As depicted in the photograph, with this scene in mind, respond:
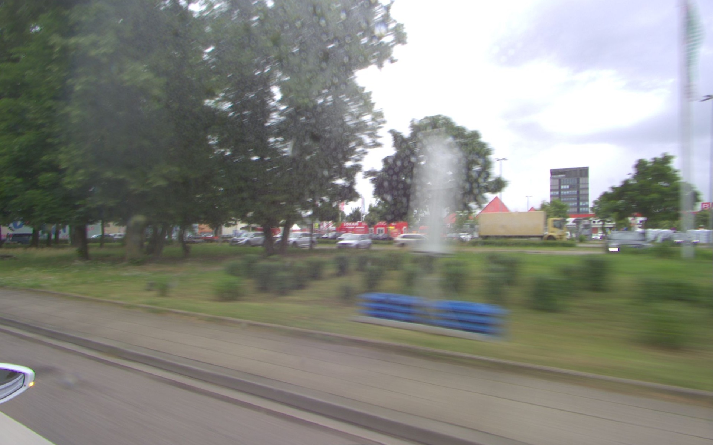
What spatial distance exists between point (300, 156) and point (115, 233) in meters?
56.7

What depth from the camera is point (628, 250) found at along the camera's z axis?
2038cm

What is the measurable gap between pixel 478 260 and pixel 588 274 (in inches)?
284

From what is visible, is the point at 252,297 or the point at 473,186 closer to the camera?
the point at 252,297

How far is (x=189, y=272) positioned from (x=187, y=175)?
8.49 meters

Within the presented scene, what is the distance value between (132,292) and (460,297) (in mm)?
7581

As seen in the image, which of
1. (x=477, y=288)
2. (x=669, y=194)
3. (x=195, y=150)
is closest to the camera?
(x=477, y=288)

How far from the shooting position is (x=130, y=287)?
982cm

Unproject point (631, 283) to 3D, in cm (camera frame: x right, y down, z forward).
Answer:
(680, 130, 902)

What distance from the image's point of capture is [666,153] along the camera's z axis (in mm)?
30844

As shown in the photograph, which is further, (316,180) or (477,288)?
(316,180)

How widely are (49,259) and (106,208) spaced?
21.2 ft

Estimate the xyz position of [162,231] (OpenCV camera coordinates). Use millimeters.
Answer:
(-10777, 110, 20194)

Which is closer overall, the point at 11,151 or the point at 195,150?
the point at 11,151

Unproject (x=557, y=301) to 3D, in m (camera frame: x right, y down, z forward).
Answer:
(3.65, 1.26, 6.62)

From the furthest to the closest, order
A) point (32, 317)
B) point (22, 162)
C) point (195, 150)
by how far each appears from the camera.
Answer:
point (195, 150), point (22, 162), point (32, 317)

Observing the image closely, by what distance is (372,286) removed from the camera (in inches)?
354

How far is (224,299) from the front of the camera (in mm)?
7689

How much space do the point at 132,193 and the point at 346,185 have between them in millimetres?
14086

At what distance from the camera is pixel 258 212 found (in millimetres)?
18754

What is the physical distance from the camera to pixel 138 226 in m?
17.7

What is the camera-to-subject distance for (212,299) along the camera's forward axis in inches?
320

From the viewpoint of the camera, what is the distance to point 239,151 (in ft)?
65.0
